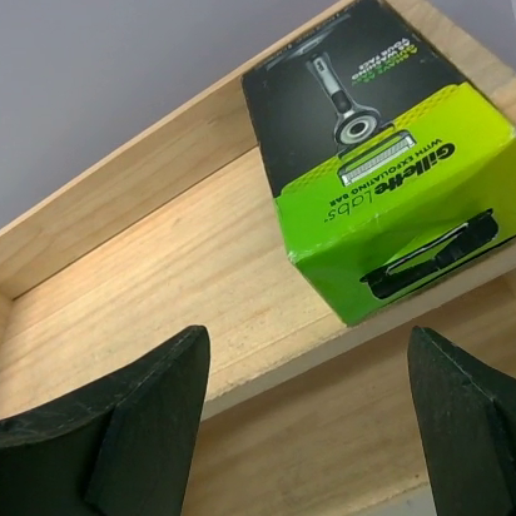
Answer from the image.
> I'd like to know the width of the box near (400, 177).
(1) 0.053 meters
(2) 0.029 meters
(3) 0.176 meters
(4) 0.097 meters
4
